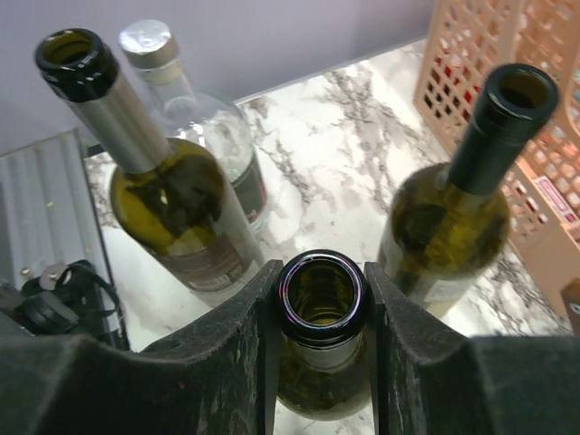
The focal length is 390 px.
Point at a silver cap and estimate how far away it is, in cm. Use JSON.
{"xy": [148, 43], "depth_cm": 24.3}
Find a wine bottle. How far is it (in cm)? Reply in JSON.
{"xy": [447, 227], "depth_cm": 21.5}
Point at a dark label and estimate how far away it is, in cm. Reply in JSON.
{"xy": [249, 188], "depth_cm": 36.6}
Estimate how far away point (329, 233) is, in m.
0.44
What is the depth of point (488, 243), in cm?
22.0
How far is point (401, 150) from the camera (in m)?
0.49
